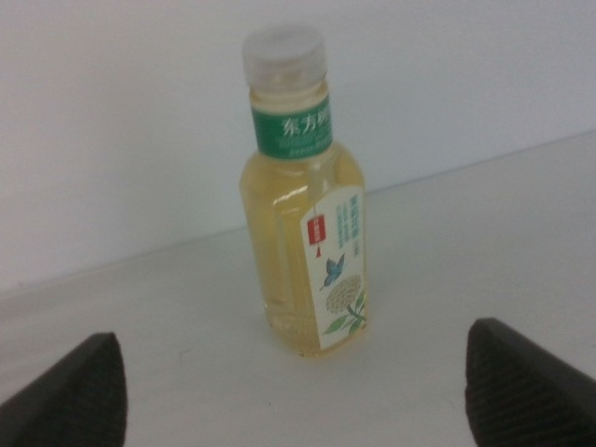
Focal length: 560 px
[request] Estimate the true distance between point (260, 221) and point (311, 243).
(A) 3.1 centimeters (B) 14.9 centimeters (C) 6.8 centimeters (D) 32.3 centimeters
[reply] (A) 3.1 centimeters
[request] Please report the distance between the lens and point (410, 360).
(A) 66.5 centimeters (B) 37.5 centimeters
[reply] (B) 37.5 centimeters
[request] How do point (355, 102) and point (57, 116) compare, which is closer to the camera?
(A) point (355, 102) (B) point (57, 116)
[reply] (B) point (57, 116)
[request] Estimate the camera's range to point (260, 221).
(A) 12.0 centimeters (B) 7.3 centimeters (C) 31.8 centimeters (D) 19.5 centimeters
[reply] (C) 31.8 centimeters
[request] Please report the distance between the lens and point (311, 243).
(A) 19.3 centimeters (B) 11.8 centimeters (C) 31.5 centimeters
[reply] (C) 31.5 centimeters
